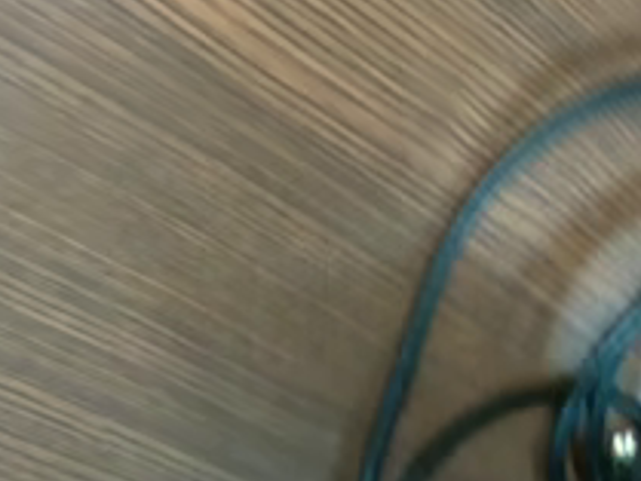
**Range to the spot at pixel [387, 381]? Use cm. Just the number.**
26.0

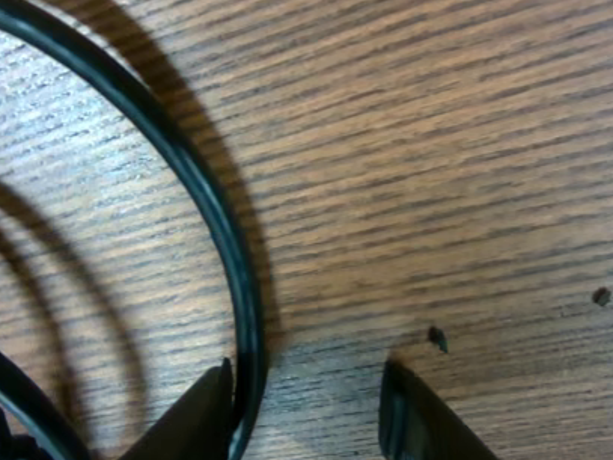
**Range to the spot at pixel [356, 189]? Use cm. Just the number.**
8.5

